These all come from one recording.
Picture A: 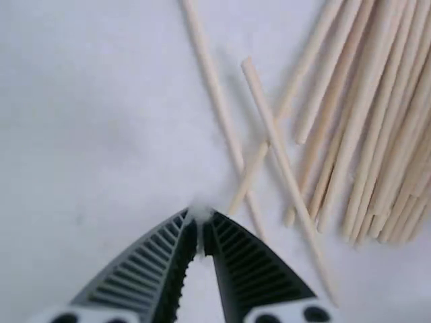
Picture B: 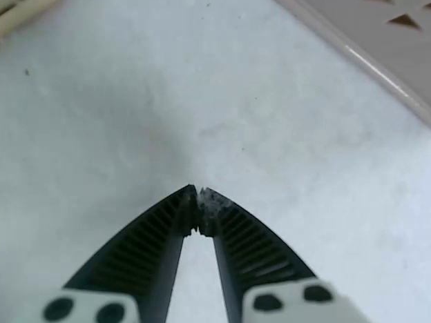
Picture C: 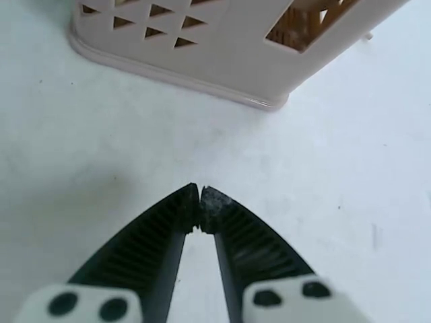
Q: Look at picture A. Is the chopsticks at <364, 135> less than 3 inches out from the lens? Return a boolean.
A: false
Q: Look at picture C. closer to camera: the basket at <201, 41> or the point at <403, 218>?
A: That would be the basket at <201, 41>.
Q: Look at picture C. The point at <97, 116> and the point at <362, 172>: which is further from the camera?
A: It would be the point at <362, 172>.
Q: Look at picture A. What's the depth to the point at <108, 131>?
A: About 6.6 inches from the camera.
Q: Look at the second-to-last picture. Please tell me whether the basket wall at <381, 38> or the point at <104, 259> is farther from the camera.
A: the basket wall at <381, 38>
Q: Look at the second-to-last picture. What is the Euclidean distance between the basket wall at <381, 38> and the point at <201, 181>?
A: Looks like 4.1 inches.
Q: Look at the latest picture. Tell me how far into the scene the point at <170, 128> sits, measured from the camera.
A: I'd estimate 7.4 inches.
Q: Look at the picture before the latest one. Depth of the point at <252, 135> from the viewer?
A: The depth is 5.9 inches.
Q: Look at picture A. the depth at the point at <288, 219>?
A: It's 7.5 inches away.
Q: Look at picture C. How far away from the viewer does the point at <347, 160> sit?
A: 9.2 inches, roughly.
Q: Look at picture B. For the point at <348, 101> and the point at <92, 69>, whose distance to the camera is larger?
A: It's the point at <348, 101>.
